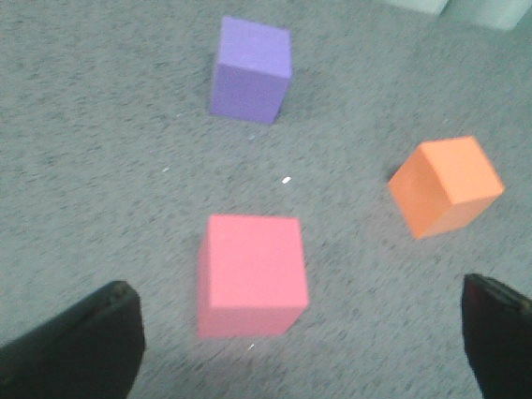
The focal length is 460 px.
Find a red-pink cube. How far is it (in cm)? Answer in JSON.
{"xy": [251, 273], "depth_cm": 27.8}
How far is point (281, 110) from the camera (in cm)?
44.5
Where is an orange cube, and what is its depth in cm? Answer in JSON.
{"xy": [447, 184], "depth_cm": 36.9}
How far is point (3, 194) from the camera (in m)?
0.32
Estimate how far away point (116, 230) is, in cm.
33.2
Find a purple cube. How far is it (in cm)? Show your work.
Pixel: (251, 70)
Edge pixels: (245, 119), (260, 24)
Span in pixels = sqrt((260 - 245)**2 + (119 - 24)**2) = 96 px
Physical span ~ 8.3 cm
Distance from the camera = focal length * physical span / span in pixels = 460 * 8.3 / 96 = 39.8 cm
